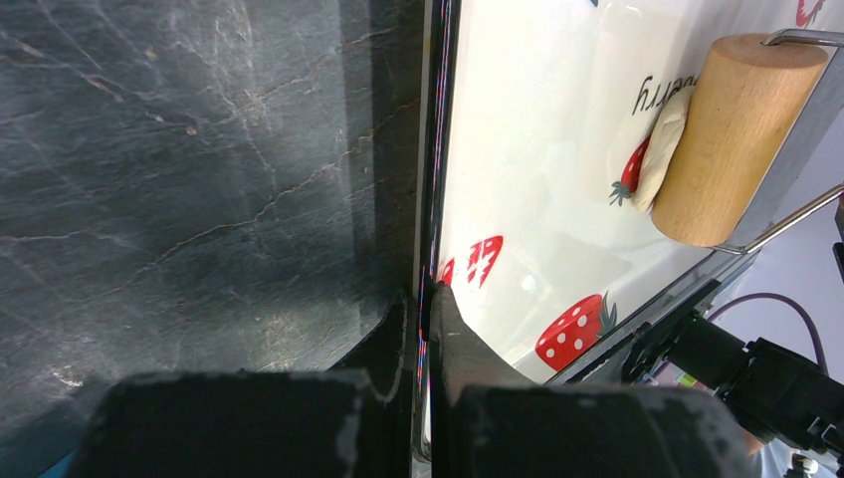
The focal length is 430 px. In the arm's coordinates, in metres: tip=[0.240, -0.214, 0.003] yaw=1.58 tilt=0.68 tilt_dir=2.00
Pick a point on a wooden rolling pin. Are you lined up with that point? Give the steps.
Wooden rolling pin: at (757, 80)
Going straight down, the gripper lands at: (415, 287)
Offset right in the picture: about 0.141 m
Offset up in the picture: about 0.057 m
Picture right, in the arm's axes = (cos(yaw), sin(yaw)) = (cos(1.58), sin(1.58)) = (-0.009, 1.000)
Picture up, in the arm's axes = (-sin(yaw), cos(yaw)) = (-1.000, -0.009)
Move = offset right * picture right + offset up * picture up = 0.141 * (-0.009, 1.000) + 0.057 * (-1.000, -0.009) = (-0.058, 0.140) m
Target = tip + move = (0.240, -0.214) + (-0.058, 0.140) = (0.182, -0.074) m
Length of the move = sqrt((-0.058)^2 + 0.140^2) = 0.152 m
Lined up (within 0.02 m)? 0.152 >= 0.02, so no
